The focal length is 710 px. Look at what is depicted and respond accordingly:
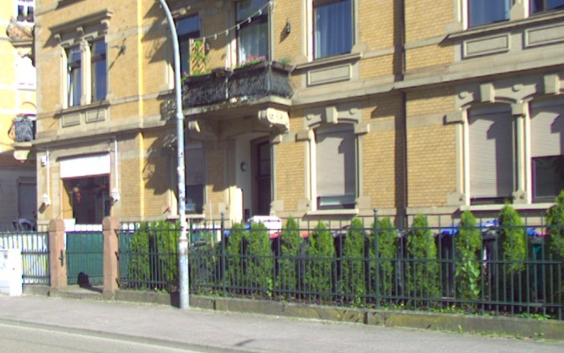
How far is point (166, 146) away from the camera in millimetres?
20921

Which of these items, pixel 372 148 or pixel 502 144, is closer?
pixel 502 144

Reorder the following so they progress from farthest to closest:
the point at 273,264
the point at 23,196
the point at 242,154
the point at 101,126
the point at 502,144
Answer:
the point at 23,196, the point at 101,126, the point at 242,154, the point at 502,144, the point at 273,264

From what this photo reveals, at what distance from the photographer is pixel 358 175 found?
17.7 m

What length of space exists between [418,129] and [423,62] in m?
1.43

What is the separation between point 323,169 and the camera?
60.4ft

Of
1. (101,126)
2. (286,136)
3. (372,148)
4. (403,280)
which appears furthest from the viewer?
(101,126)

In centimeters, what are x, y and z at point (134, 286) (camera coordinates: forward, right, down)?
(1332, -279, 202)

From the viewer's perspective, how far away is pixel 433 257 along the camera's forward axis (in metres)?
10.8

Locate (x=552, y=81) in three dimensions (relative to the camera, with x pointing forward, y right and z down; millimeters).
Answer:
(15395, 5088, -1755)

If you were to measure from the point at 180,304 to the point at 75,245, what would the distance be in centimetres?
370

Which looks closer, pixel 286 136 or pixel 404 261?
pixel 404 261

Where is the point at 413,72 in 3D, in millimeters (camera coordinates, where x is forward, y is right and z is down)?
(16942, 2799, -2197)

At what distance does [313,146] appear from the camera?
18.5 metres

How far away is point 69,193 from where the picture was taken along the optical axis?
77.3 feet

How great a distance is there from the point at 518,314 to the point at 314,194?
864 centimetres

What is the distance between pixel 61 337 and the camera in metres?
10.6

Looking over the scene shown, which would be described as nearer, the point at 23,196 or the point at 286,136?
the point at 286,136

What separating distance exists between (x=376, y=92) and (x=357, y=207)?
2594 mm

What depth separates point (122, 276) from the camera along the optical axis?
13500 millimetres

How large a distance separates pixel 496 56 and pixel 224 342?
370 inches

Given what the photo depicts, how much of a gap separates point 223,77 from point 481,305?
10080mm

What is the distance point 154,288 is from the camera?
13.2 metres
